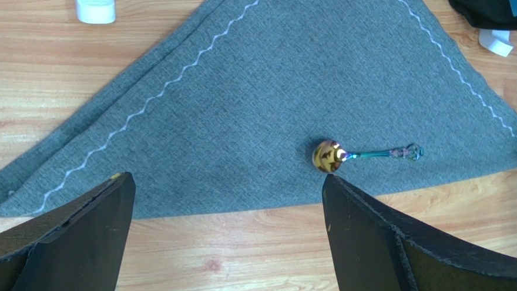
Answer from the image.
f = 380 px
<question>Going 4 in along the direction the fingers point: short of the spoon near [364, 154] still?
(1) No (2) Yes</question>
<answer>(2) Yes</answer>
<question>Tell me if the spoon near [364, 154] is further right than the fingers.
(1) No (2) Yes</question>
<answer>(2) Yes</answer>
